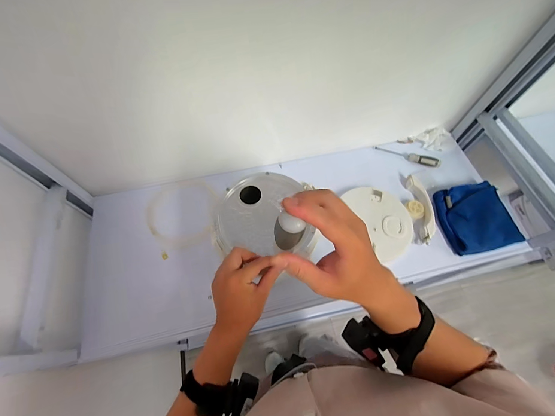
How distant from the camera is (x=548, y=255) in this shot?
147.4cm

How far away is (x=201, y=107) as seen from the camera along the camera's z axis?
708mm

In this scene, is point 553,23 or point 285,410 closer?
point 285,410

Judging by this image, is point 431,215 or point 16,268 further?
point 431,215

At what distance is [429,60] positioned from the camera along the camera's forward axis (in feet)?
2.525

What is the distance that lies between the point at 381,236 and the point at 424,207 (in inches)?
6.34

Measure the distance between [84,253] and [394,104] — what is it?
1012 mm

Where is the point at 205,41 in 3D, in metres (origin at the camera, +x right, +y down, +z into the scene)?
(-0.195, -0.454, 0.698)

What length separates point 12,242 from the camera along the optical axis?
50.8 cm

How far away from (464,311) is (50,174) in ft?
6.550

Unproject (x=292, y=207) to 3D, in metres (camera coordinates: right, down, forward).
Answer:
(0.013, -0.001, 0.228)

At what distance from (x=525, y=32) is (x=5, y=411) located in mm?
1325

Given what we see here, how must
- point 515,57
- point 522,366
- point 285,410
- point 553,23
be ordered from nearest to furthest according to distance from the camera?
point 285,410 < point 553,23 < point 515,57 < point 522,366

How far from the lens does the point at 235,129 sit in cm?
76.1

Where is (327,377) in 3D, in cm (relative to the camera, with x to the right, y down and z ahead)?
(6.8, 23.3, 35.2)

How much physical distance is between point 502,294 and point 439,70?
5.195 ft

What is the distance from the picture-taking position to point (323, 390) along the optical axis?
0.321 meters

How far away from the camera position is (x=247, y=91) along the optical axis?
77.1 centimetres

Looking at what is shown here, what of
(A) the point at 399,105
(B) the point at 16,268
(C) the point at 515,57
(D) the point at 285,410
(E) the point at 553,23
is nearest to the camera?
(D) the point at 285,410

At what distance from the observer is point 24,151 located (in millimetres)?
504

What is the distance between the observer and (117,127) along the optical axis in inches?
23.26

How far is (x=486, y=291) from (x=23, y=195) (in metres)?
2.264

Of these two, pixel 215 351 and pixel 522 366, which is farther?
pixel 522 366
